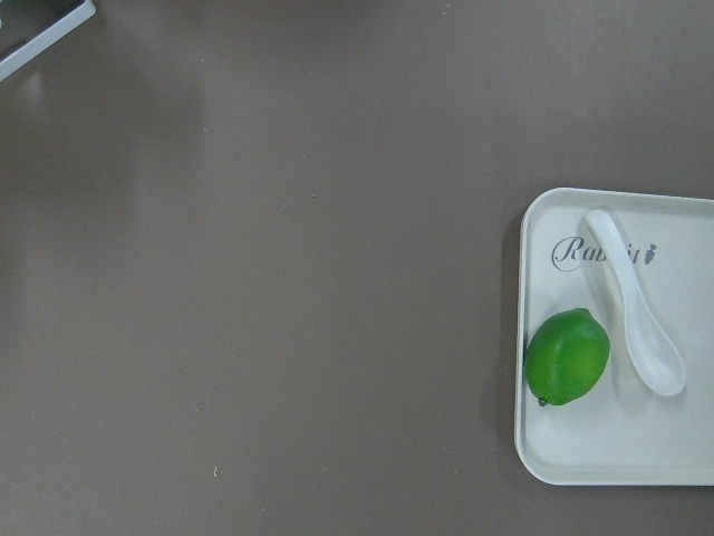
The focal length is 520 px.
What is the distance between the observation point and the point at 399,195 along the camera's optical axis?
0.39 metres

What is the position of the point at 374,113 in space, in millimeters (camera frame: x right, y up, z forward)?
(13, 119, 391)

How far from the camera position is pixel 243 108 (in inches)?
14.94

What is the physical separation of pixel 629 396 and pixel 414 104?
0.28 metres

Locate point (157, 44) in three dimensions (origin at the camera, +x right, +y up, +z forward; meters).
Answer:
(-0.145, 0.164, 0.375)

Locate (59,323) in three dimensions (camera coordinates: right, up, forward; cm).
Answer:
(-20.3, -3.6, 35.4)

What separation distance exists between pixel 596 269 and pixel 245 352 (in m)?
0.27

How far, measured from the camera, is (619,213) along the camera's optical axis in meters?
0.41

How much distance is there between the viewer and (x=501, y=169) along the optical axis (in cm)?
40.1

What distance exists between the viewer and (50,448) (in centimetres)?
34.8

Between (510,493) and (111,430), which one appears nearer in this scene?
(111,430)

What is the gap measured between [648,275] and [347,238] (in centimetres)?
24.0

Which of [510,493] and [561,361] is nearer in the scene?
[561,361]

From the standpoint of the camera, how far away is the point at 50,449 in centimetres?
34.8

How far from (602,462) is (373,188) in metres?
0.27

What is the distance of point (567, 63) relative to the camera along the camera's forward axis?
1.357 ft

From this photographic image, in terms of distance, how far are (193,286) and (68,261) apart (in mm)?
86

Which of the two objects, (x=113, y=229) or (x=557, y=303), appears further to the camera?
(x=557, y=303)

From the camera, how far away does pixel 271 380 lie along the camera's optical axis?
369 millimetres

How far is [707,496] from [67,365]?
0.49m

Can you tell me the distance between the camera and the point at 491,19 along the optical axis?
408 millimetres
